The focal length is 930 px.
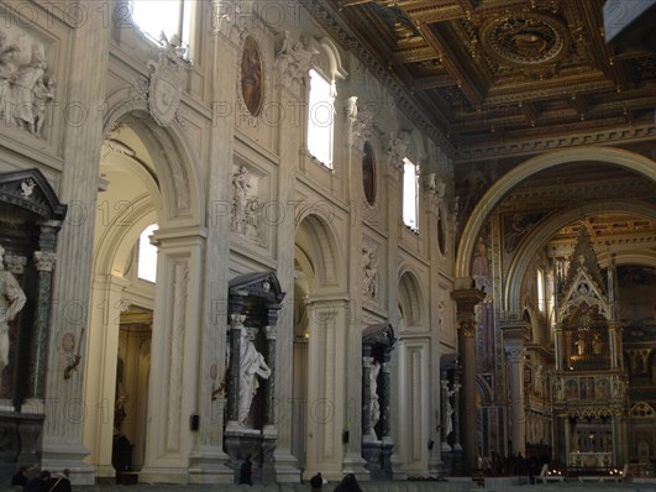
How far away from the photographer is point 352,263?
20.7 metres

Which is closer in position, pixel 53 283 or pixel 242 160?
pixel 53 283

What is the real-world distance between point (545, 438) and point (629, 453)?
397 cm

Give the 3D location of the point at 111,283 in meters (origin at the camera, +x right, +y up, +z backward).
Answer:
(-4.73, -0.82, -20.37)

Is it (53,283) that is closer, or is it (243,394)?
(53,283)

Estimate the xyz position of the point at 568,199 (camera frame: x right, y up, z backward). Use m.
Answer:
(8.64, 1.66, -33.34)

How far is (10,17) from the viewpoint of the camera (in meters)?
11.4

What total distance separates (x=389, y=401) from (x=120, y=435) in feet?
22.9

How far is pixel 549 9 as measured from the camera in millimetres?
21523

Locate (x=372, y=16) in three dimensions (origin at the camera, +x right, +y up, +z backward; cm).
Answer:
(104, 536, -2175)

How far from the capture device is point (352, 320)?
67.1 ft

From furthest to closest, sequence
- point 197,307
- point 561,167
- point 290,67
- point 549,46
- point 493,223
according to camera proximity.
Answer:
point 493,223
point 561,167
point 549,46
point 290,67
point 197,307

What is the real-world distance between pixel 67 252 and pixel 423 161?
16.3m

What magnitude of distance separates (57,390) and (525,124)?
1961cm

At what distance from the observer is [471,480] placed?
24.0 meters

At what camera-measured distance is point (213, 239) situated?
1523 cm

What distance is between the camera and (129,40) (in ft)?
45.2

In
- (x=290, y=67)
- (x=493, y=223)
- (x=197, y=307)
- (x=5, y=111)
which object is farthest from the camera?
(x=493, y=223)

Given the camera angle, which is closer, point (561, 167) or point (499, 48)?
point (499, 48)

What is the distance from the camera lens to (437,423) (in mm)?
25439

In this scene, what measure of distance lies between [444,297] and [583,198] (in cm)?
849

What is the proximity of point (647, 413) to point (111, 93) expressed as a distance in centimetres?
3488

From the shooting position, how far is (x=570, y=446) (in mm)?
35208
